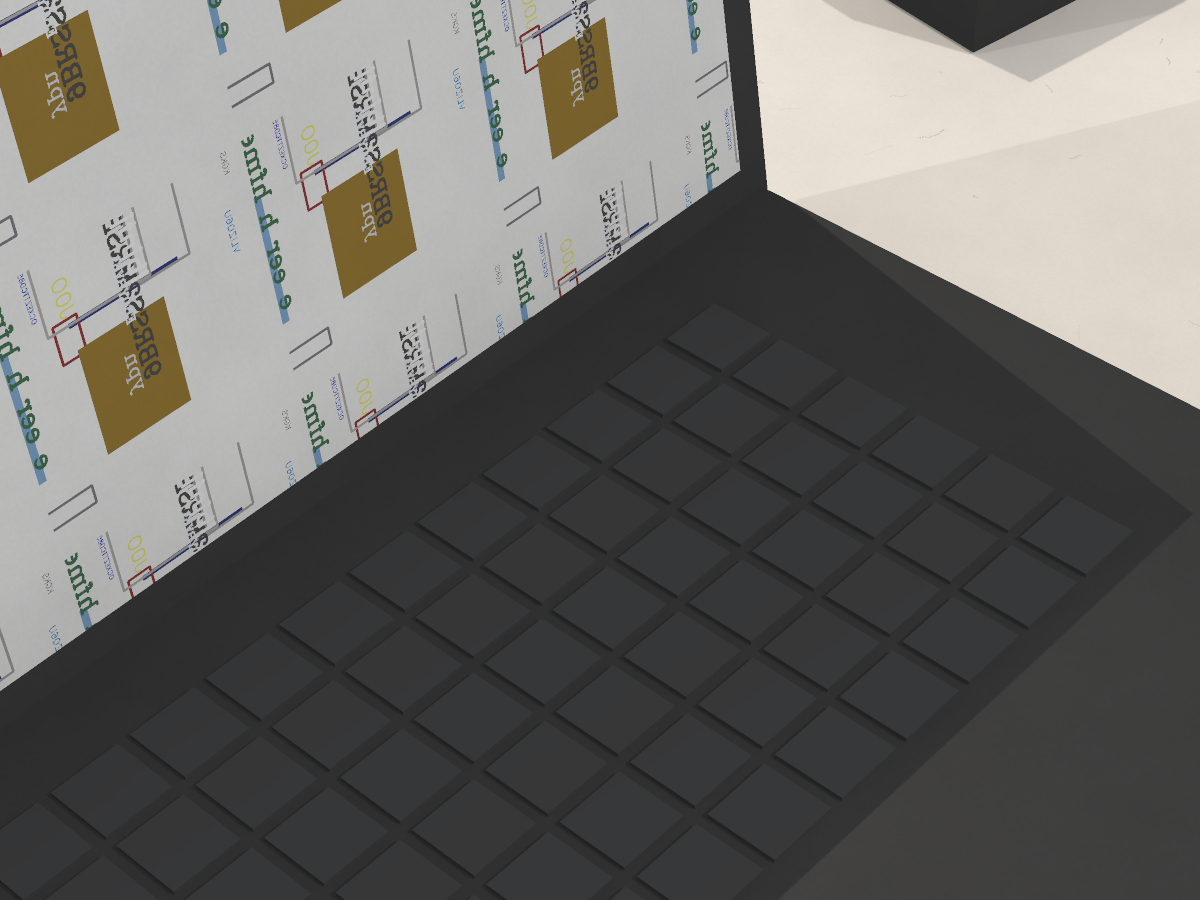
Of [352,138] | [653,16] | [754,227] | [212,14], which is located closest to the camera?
[212,14]

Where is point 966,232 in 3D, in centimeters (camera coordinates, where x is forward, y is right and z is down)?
(63.7, 8.6, -5.1)

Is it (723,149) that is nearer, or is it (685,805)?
(685,805)

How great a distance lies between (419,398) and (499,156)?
0.054 meters

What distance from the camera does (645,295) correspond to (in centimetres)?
60.5

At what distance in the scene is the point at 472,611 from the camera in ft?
1.749

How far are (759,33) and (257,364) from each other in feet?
0.726

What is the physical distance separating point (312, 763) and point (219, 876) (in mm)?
31

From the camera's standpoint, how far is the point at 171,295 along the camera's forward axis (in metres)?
0.508

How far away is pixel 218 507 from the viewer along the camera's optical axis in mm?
537

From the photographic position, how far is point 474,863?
487mm

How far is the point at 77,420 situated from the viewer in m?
0.502

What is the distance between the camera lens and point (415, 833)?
493 millimetres

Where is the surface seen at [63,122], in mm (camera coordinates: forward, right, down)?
(474, -94, -57)

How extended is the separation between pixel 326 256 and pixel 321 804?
0.359ft

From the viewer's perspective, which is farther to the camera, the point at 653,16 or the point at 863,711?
the point at 653,16

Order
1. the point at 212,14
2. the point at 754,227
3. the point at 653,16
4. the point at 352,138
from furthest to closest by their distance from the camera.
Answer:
the point at 754,227 > the point at 653,16 > the point at 352,138 > the point at 212,14

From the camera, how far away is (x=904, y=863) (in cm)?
48.4

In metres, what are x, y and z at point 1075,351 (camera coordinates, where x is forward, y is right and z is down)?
(0.586, 0.103, -0.021)

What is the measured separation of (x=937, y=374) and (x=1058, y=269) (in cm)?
6.1

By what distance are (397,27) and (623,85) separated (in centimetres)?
7.2

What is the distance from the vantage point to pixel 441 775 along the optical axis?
50.2 cm

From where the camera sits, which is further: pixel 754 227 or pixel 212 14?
pixel 754 227
